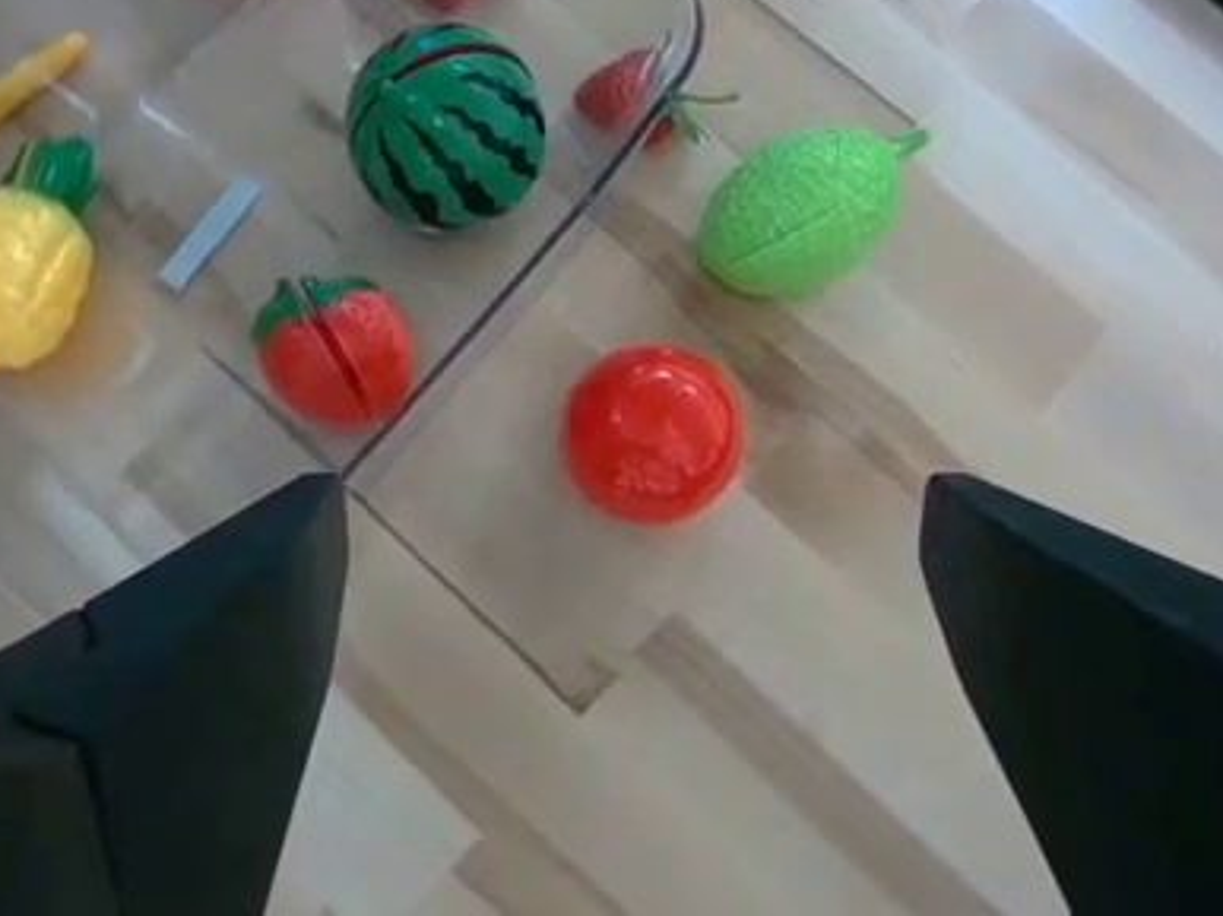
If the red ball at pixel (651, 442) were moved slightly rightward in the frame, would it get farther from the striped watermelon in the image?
yes
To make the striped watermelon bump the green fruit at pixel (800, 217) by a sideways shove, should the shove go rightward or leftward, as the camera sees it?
rightward
